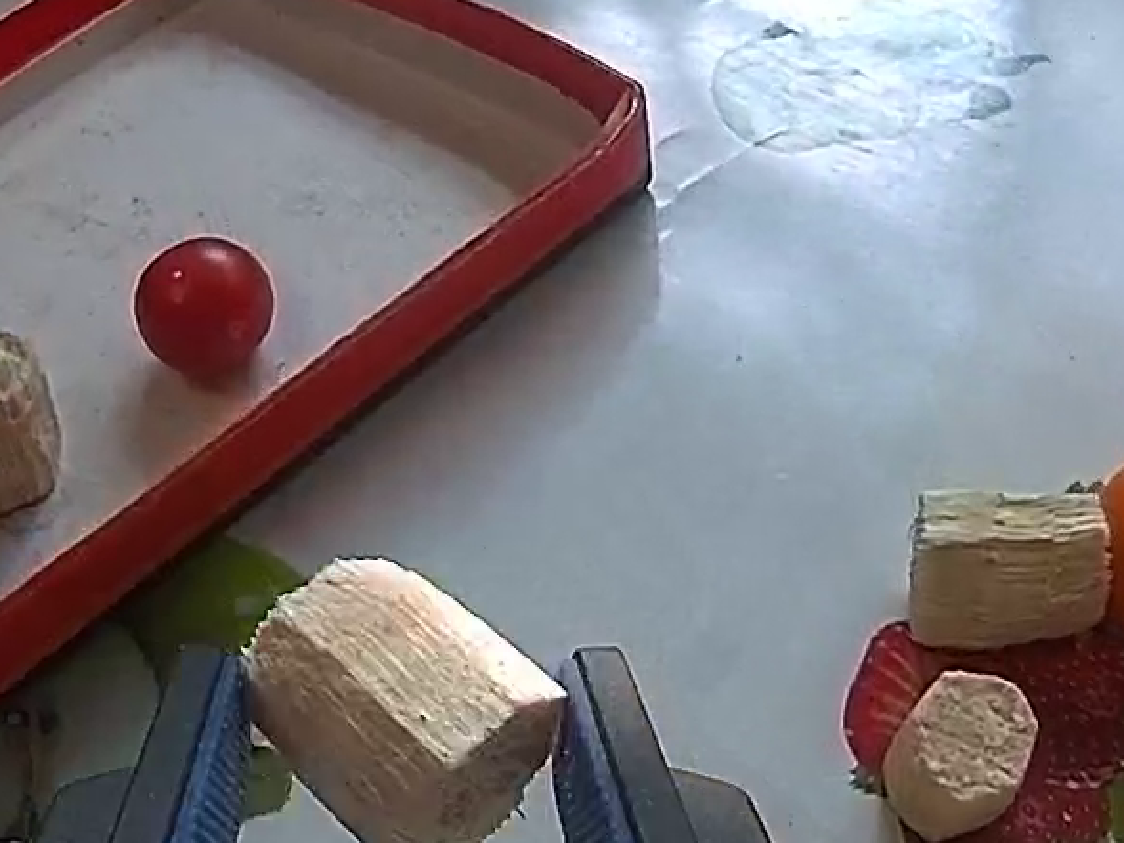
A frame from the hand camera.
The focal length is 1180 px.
The real width of the beige chunk located at [387, 696] is roughly 0.032 metres.
Of the two, the pale crumbly block located at [1004, 566] and the red-rimmed white tray located at [398, 144], the one nearest the camera is the pale crumbly block.
